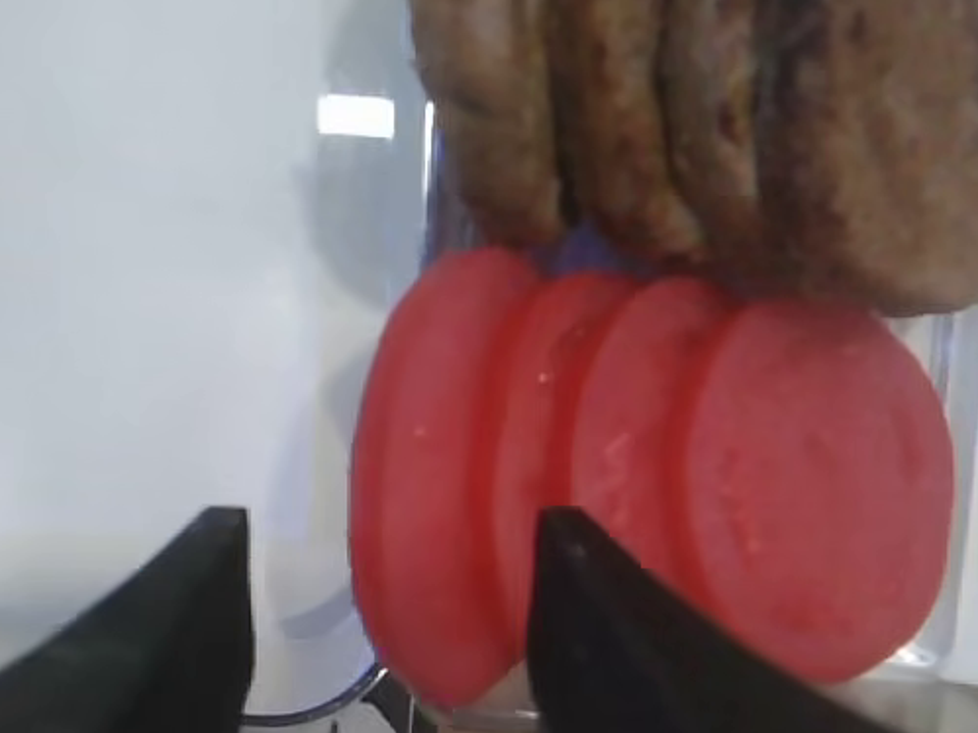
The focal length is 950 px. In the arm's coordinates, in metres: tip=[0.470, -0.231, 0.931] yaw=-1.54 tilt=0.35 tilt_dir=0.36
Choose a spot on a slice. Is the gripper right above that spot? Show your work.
Slice: at (426, 598)
Going straight down, the gripper lands at: (412, 531)
Gap right in the picture ≈ 0.002 m
Gap up in the picture ≈ -0.012 m
Picture right, in the arm's axes = (cos(yaw), sin(yaw)) = (cos(-1.54), sin(-1.54)) = (0.031, -1.000)
Picture up, in the arm's axes = (-sin(yaw), cos(yaw)) = (1.000, 0.031)
Move = gap right × picture right + gap up × picture up = 0.002 × (0.031, -1.000) + (-0.012) × (1.000, 0.031) = (-0.012, -0.002) m
New position = tip + move = (0.470, -0.231) + (-0.012, -0.002) = (0.458, -0.233) m
Distance to move = √((-0.012)² + (-0.002)²) = 0.012 m
Lined up (within 0.02 m)? 0.012 < 0.02, so yes
